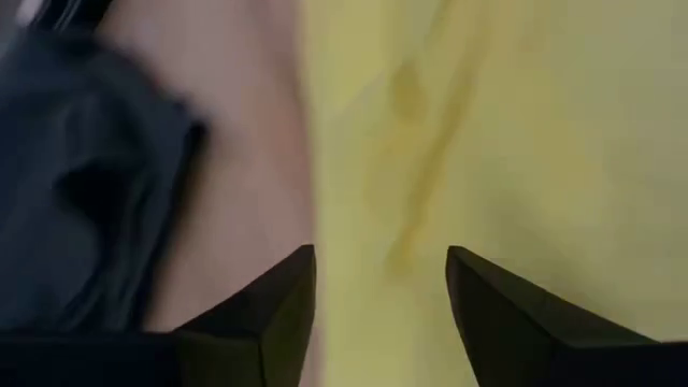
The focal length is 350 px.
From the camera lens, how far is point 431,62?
152 mm

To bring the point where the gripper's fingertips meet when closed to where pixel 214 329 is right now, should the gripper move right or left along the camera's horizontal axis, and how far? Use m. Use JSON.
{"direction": "left", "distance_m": 0.032}

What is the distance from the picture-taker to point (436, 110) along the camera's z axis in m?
0.150

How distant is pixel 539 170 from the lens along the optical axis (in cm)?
12.9

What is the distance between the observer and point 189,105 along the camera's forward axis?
0.246 m

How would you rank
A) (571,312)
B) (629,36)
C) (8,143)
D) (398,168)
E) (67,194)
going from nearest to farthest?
(571,312), (629,36), (398,168), (67,194), (8,143)

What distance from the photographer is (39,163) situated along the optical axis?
28.6 cm

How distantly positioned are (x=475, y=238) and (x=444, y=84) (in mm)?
66

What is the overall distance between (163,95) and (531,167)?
0.825 feet

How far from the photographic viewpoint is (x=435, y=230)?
0.149 meters

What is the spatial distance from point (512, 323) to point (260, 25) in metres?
0.209

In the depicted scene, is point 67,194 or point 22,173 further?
point 22,173

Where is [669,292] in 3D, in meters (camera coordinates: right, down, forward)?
(0.102, 0.031, 0.109)

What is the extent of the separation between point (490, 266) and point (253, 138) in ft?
0.533

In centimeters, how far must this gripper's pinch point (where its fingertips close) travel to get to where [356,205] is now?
6.2

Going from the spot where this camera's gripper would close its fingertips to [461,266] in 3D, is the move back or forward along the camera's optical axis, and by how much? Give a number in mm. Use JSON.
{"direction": "back", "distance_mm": 22}

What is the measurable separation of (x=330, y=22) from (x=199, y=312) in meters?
0.197

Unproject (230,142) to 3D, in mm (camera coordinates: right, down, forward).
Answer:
(-72, -33, 220)

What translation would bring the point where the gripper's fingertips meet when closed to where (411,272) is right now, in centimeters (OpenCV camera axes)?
(1.9, 1.6, 4.4)

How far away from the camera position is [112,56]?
0.930 feet

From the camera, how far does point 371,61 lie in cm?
16.8

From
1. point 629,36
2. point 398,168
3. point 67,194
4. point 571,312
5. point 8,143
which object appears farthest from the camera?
point 8,143

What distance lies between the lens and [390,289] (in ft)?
0.519

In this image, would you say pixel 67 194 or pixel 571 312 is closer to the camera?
pixel 571 312

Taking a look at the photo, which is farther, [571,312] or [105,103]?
[105,103]

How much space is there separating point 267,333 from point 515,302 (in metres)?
0.046

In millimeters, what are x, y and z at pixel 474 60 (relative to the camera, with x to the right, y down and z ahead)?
(54, -55, 143)
